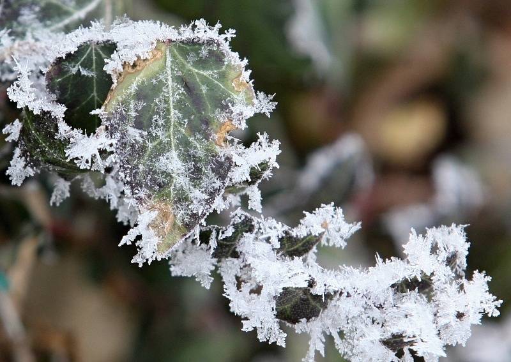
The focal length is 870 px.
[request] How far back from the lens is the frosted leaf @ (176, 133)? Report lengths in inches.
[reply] 7.4 in
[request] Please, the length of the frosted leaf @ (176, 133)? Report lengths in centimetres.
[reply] 4.6 cm
